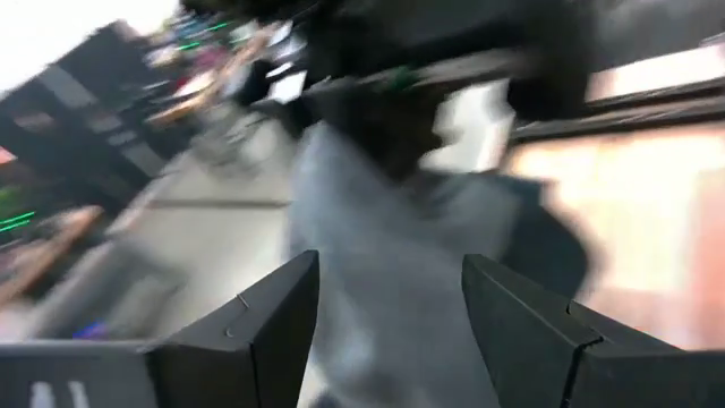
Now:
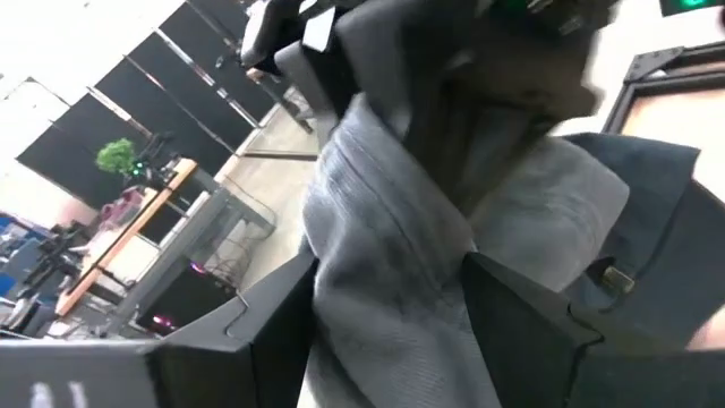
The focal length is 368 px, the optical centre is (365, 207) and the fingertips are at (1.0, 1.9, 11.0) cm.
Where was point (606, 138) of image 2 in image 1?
[496, 175]
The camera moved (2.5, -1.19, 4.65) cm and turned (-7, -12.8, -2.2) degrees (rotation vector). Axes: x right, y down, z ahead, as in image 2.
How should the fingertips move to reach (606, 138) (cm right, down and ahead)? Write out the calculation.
Match in image 1: (496, 175)
Lens distortion: small
With the camera's turn undone = (496, 175) rotated by (7, 12.8, 2.2) degrees = (605, 130)
Disparity in y = 130 − 138 = -8 px, too small to triangulate
Estimated depth ≈ 28.5 cm
Right of the camera ≈ 18.9 cm
Down from the camera ≈ -5.4 cm
From the fingertips = (right, down, depth) − fingertips = (18.9, -5.4, 28.5) − (1.0, 1.9, 11.0) = (17.9, -7.3, 17.5) cm
Is that point where the fingertips would close? no
